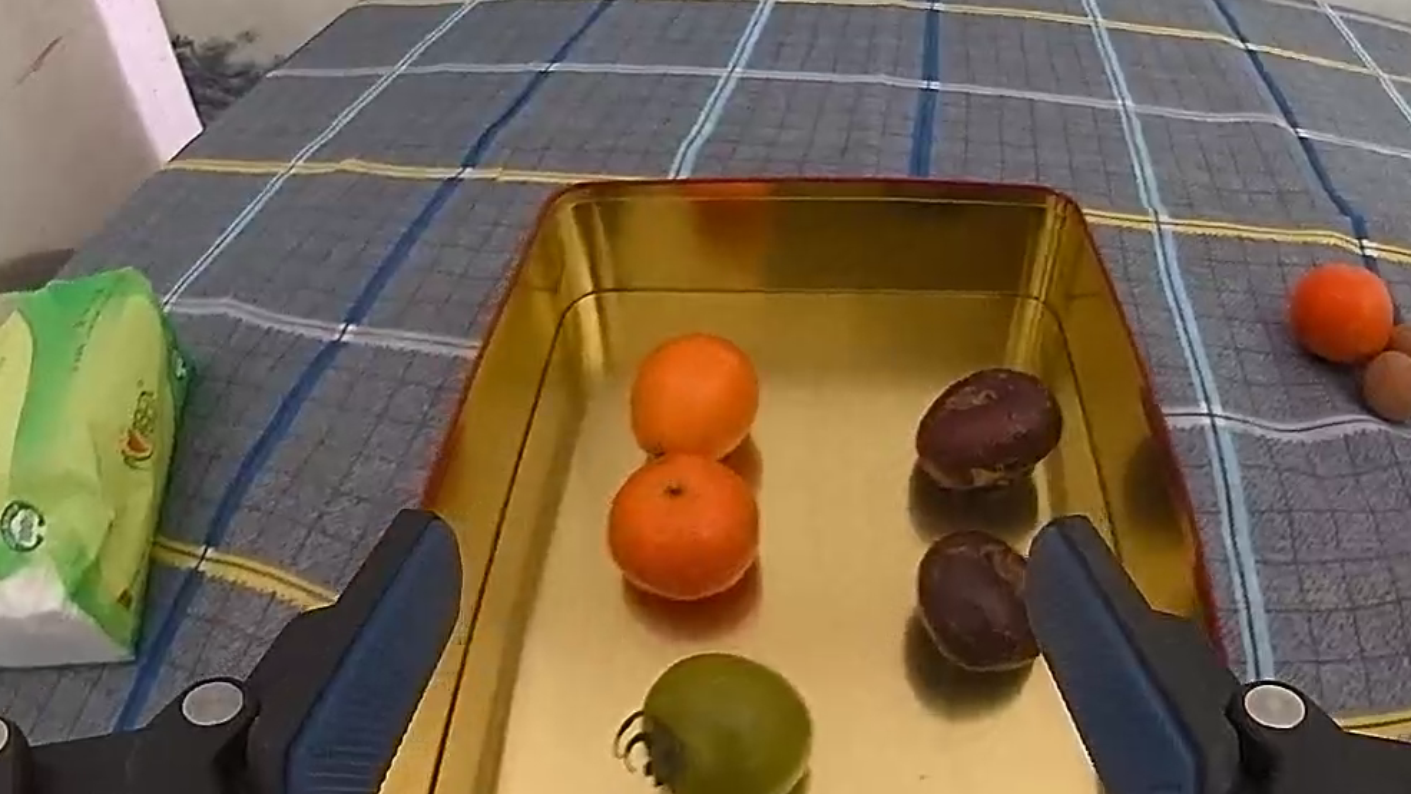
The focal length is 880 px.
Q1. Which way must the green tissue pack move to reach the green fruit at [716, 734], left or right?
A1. right

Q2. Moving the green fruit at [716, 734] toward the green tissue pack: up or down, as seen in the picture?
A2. up

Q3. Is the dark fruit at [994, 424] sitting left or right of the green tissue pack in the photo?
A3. right

